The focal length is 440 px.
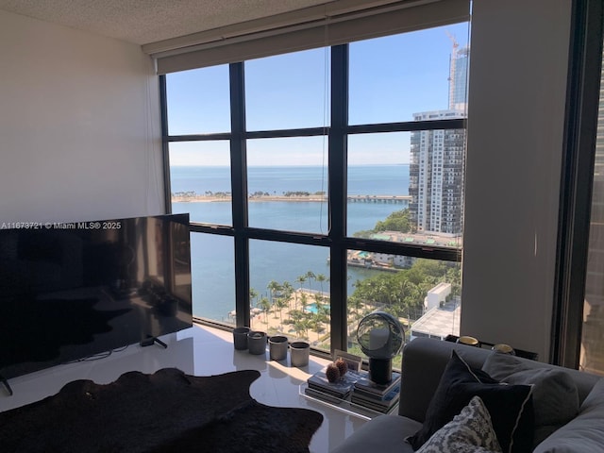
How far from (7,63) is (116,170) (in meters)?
1.07

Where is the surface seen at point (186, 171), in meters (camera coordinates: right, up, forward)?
(-1.08, 0.52, 4.11)

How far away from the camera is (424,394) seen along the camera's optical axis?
195cm

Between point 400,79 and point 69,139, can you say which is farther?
point 69,139

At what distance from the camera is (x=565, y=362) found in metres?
2.22

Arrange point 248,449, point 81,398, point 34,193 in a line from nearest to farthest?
point 248,449, point 81,398, point 34,193

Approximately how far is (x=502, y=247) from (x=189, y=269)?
2.40 m

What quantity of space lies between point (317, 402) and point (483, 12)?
2.45 metres

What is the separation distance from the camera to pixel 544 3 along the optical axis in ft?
7.45

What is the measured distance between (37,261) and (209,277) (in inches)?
58.5

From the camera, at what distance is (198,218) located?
4094mm

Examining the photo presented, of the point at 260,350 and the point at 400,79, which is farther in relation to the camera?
the point at 260,350

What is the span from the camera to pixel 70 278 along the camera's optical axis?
3.01 meters

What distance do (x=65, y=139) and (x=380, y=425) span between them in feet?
10.1

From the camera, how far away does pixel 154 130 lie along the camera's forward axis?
4098 millimetres

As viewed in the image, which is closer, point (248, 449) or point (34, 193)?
point (248, 449)

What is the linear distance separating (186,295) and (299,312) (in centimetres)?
96

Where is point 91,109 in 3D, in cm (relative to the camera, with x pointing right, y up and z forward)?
(-172, 95, 358)

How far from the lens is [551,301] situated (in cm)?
235

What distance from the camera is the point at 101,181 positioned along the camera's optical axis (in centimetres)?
367

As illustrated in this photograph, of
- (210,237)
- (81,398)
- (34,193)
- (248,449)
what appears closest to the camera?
(248,449)

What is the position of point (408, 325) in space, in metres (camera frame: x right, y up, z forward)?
(0.73, -0.67, 3.00)

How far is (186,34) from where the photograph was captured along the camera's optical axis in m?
3.58
